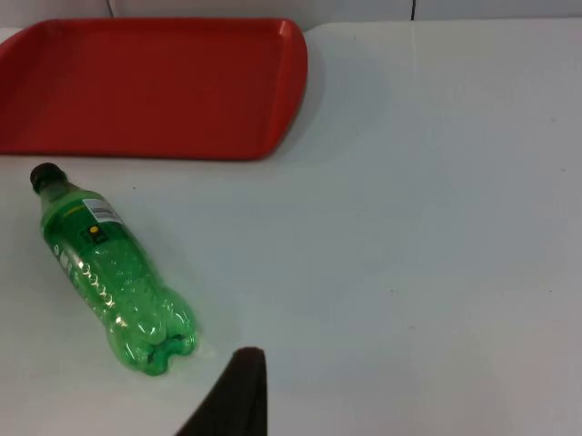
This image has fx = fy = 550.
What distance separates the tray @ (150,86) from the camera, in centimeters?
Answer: 65.9 centimeters
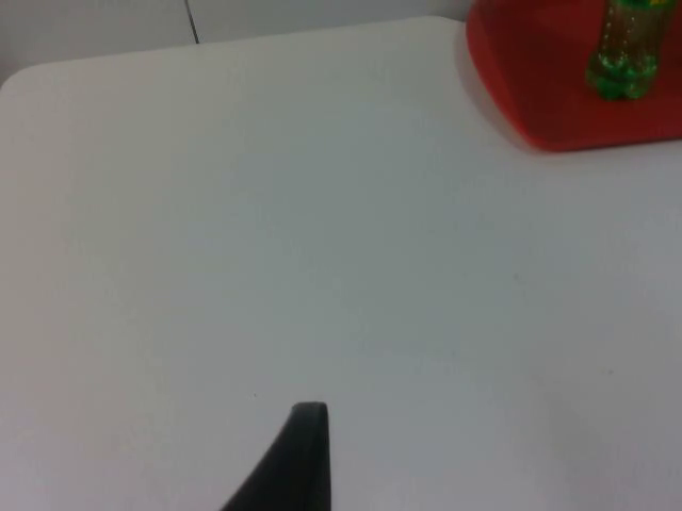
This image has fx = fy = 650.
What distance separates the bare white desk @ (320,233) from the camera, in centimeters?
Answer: 54.0 centimeters
